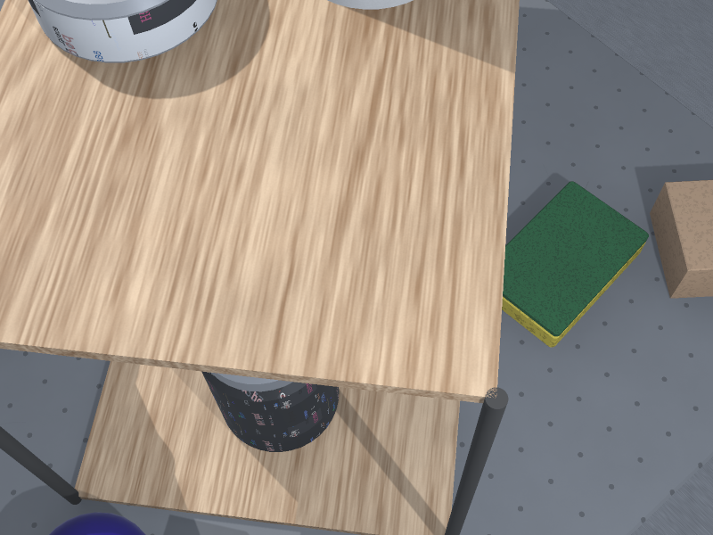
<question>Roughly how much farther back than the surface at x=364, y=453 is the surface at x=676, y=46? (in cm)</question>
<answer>115.8</answer>
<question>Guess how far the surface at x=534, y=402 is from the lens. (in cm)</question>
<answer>58.7</answer>
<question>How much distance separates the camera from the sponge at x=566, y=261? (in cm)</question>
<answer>60.9</answer>
